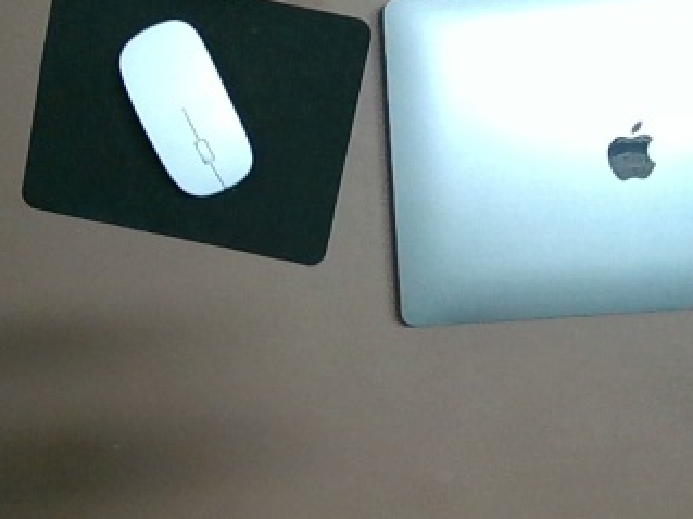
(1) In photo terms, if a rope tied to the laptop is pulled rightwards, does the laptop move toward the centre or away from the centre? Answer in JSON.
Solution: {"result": "away from the centre"}
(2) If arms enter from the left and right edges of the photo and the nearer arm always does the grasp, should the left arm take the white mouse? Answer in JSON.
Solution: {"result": "yes"}
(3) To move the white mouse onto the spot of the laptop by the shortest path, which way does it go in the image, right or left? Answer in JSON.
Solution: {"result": "right"}
